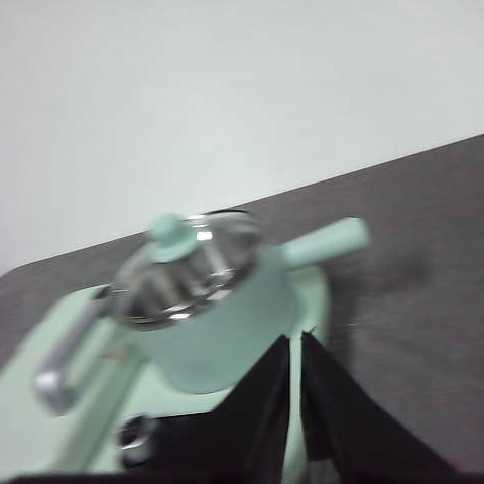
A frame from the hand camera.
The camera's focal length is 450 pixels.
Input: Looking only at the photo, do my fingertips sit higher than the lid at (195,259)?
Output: No.
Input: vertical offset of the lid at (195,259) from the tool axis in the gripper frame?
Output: Move 9.1 centimeters down.
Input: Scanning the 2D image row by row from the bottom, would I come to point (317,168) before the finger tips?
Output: No.
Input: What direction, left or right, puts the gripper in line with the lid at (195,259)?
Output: Confirmed: left.
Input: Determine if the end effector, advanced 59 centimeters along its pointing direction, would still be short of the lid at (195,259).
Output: no
